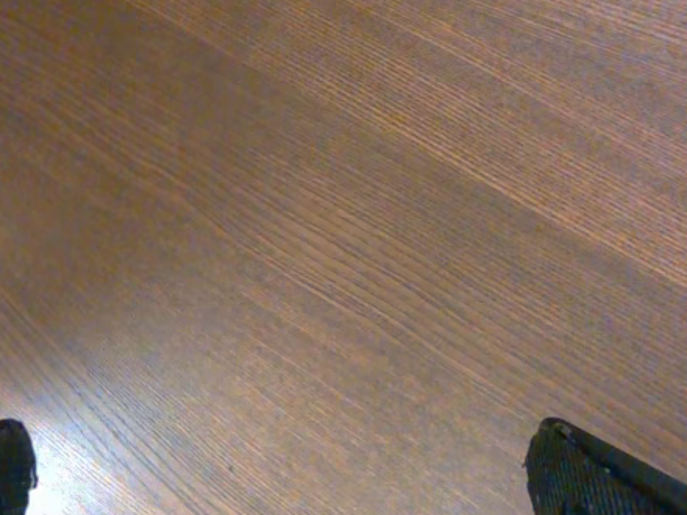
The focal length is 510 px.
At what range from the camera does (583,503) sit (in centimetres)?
8.3

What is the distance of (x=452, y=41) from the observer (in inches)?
12.46

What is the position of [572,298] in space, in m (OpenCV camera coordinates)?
(0.126, 0.023, 0.298)

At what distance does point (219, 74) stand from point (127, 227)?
0.120m

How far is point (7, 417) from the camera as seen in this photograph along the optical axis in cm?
33.2

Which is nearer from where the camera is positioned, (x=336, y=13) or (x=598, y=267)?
(x=598, y=267)

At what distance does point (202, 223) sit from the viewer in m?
0.326

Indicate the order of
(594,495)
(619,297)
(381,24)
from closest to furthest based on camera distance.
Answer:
(594,495) < (619,297) < (381,24)

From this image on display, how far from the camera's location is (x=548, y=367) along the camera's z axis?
29.6cm

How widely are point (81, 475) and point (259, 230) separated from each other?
0.207 m

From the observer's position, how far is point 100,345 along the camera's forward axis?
328mm

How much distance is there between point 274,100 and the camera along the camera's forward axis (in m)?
0.327

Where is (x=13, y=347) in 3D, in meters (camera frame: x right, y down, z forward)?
(-0.236, 0.064, 0.336)

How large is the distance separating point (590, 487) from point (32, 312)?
1.191 feet

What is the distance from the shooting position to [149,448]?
319 mm

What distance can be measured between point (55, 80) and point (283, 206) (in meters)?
0.197

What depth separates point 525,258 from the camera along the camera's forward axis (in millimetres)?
302

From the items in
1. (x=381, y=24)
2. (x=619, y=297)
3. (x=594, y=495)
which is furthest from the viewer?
(x=381, y=24)

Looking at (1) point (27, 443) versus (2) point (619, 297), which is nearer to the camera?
(1) point (27, 443)

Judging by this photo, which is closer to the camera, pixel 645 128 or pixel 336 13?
pixel 645 128

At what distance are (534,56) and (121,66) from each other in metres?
0.269

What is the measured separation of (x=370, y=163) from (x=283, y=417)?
6.54 inches

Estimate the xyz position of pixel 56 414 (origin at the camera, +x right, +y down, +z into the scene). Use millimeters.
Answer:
(-198, 109, 328)
